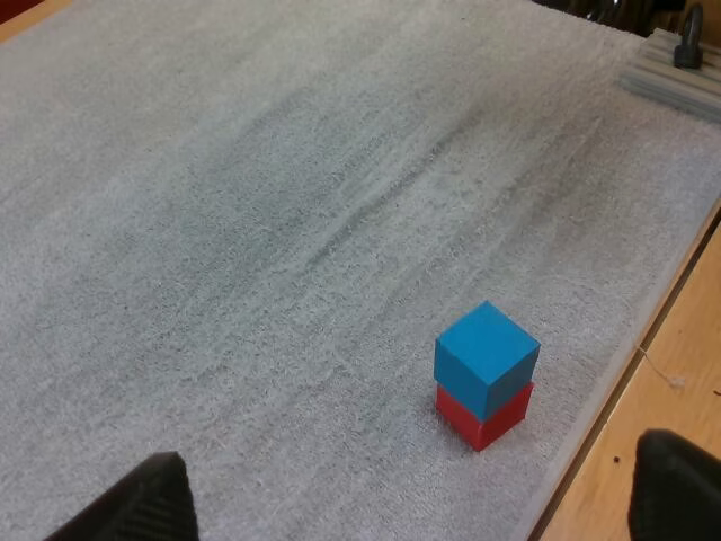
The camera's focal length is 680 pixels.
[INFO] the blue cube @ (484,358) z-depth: 36 cm
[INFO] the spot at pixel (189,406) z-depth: 43 cm
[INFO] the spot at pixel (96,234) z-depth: 53 cm
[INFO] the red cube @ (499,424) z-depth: 40 cm
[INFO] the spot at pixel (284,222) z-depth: 53 cm
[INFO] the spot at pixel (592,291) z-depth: 48 cm
